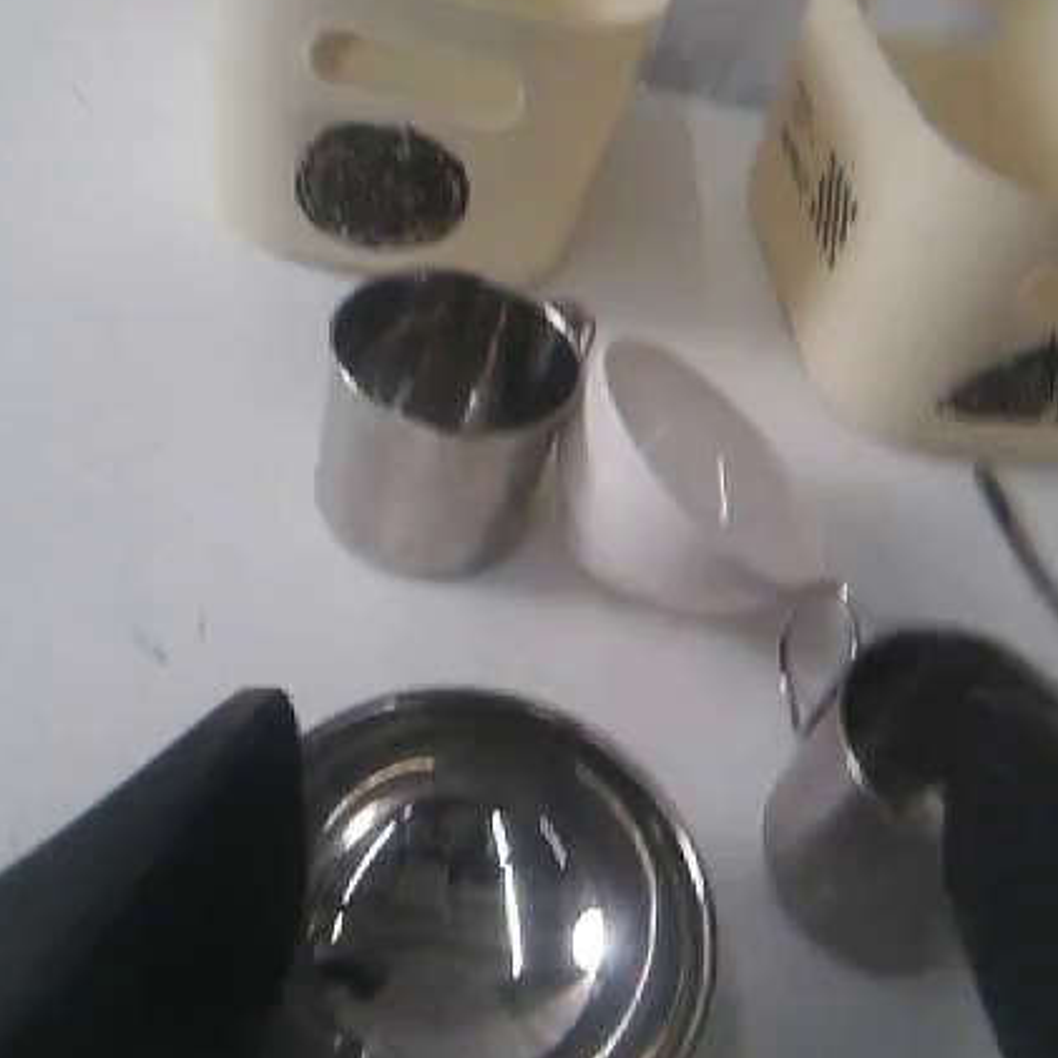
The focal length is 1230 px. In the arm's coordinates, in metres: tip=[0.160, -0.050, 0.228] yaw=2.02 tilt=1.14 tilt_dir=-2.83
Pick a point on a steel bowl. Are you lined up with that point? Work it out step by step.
Steel bowl: at (488, 905)
Spot straight below the gripper: below the image
Offset right in the image ≈ 0.025 m
Offset up in the image ≈ 0.072 m
Image right, in the arm's axes = (cos(yaw), sin(yaw)) = (cos(2.02), sin(2.02)) = (-0.434, 0.901)
Image up, in the arm's axes = (-sin(yaw), cos(yaw)) = (-0.901, -0.434)
Move = offset right · image right + offset up · image up = 0.025 · (-0.434, 0.901) + 0.072 · (-0.901, -0.434) = (-0.076, -0.009) m
Goal = tip + move = (0.160, -0.050) + (-0.076, -0.009) = (0.084, -0.059) m
Length of the move = √((-0.076)² + (-0.009)²) = 0.077 m
Lined up (within 0.02 m)? 0.077 ≥ 0.02, so no
